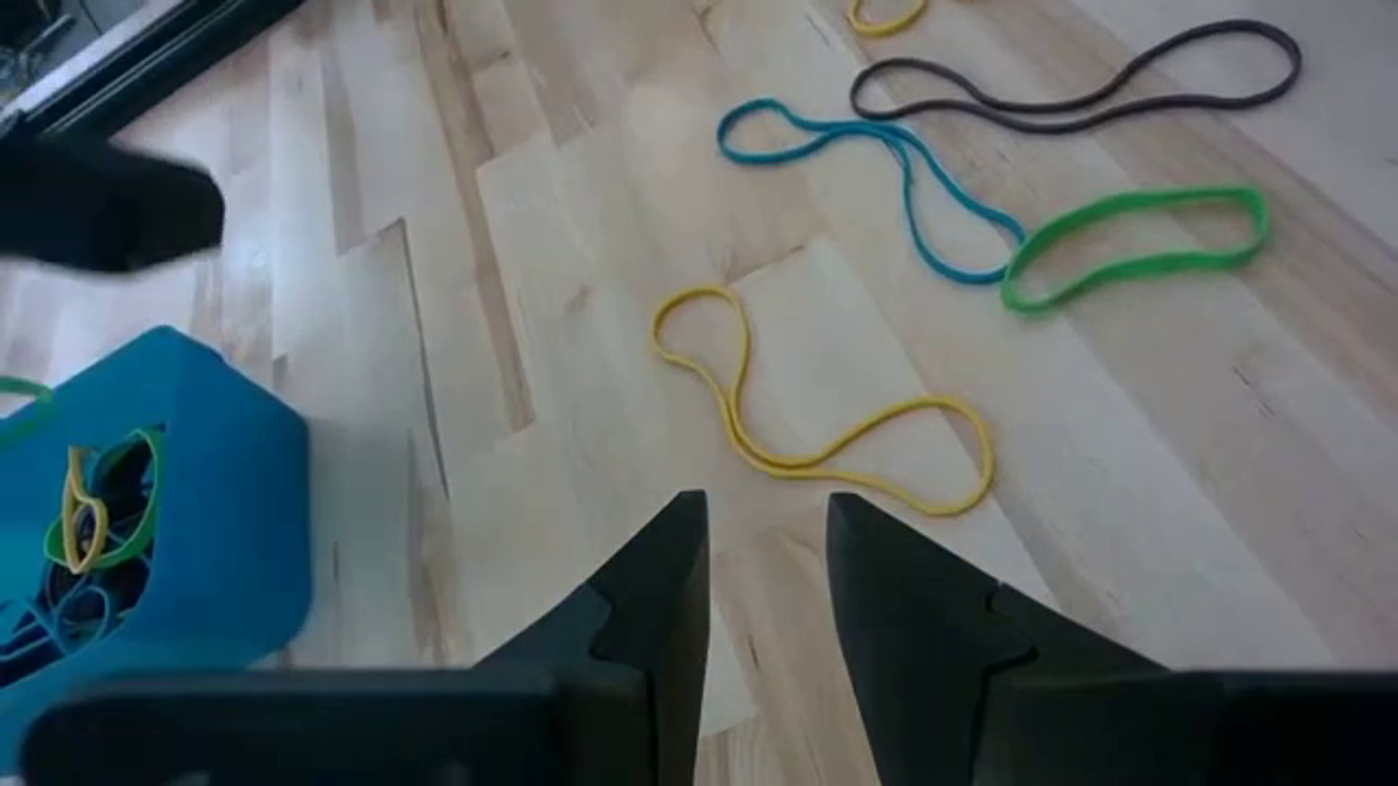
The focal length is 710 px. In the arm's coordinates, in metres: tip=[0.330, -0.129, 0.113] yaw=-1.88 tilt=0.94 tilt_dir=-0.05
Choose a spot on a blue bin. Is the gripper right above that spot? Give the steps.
Blue bin: at (215, 614)
Where the gripper would land: (871, 656)
Offset right in the picture ≈ -0.212 m
Offset up in the picture ≈ 0.020 m
Picture right, in the arm's axes = (cos(yaw), sin(yaw)) = (cos(-1.88), sin(-1.88)) = (-0.304, -0.953)
Picture up, in the arm's axes = (-sin(yaw), cos(yaw)) = (0.953, -0.304)
Move = offset right × picture right + offset up × picture up = -0.212 × (-0.304, -0.953) + 0.020 × (0.953, -0.304) = (0.084, 0.196) m
Goal = tip + move = (0.330, -0.129) + (0.084, 0.196) = (0.414, 0.067) m
Distance to move = √(0.084² + 0.196²) = 0.213 m
Lined up (within 0.02 m)? 0.213 ≥ 0.02, so no
